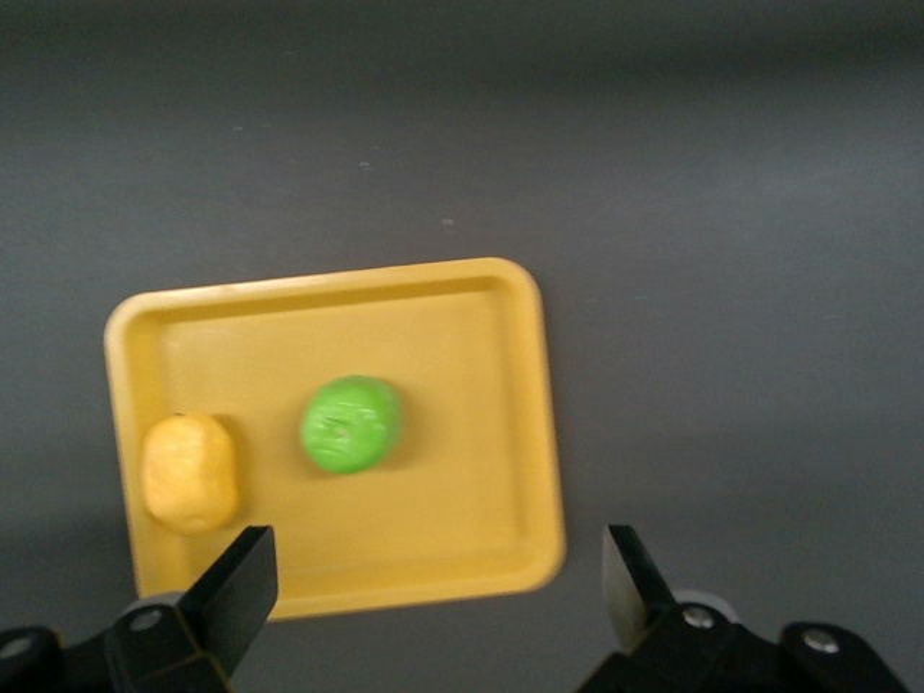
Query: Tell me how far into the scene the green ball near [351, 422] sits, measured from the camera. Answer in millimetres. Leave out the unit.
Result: 402
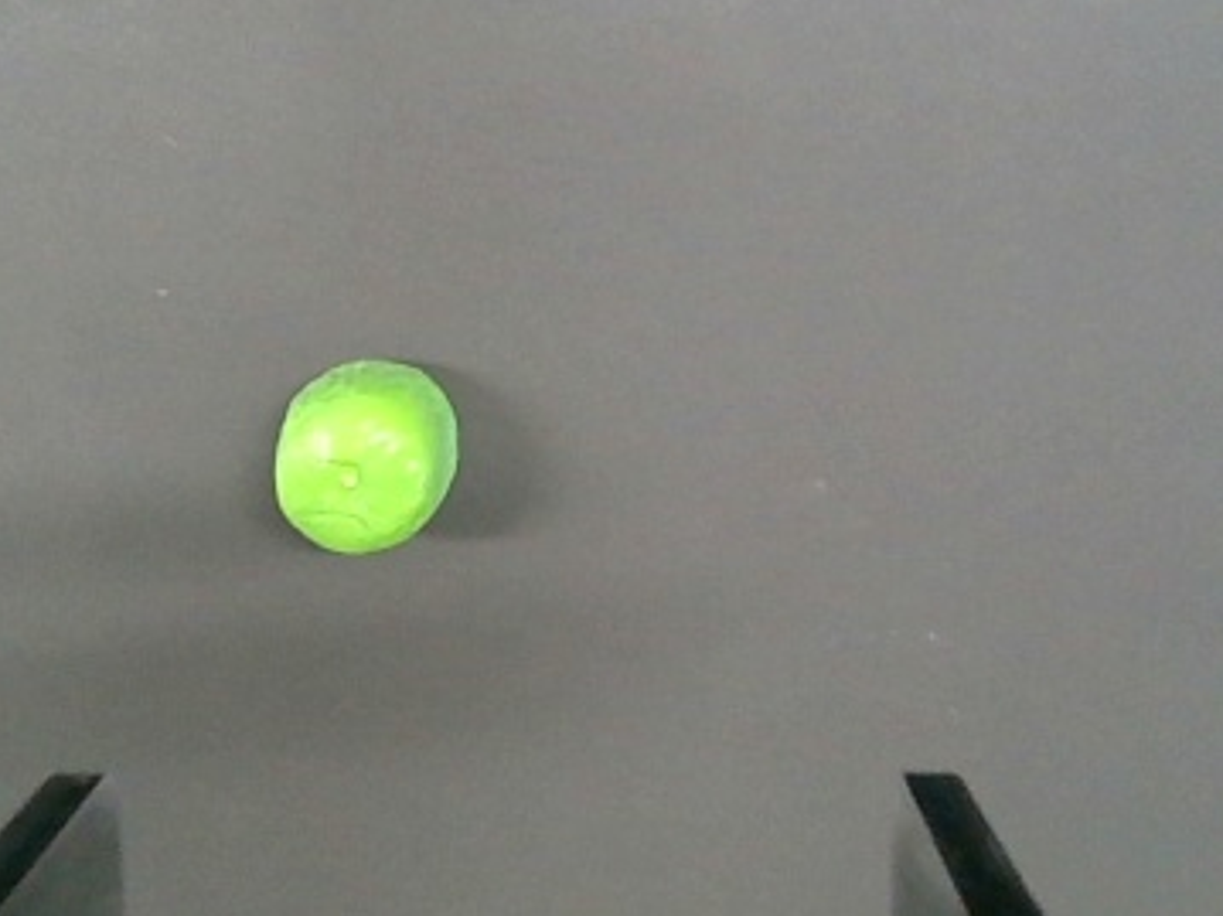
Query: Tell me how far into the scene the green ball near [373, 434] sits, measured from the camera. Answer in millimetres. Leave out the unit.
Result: 500
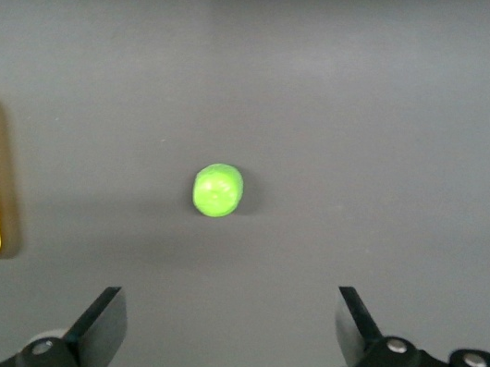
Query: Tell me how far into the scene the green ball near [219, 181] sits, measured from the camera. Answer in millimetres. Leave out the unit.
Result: 488
